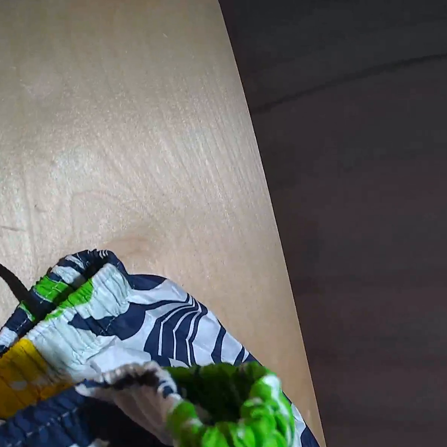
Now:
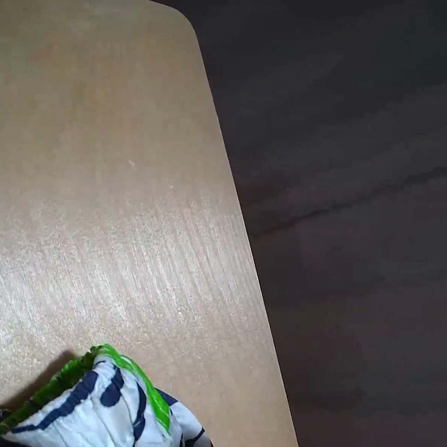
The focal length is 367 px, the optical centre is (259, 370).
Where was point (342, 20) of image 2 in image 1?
out of view
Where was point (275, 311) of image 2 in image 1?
hidden
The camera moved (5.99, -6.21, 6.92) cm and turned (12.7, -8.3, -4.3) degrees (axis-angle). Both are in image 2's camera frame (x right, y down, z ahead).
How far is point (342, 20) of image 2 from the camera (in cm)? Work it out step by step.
Match in image 1: out of view, so can't triangulate
Depth ≈ 56.4 cm
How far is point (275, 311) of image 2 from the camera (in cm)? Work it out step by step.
Match in image 1: hidden, so can't triangulate
Depth ≈ 93.6 cm
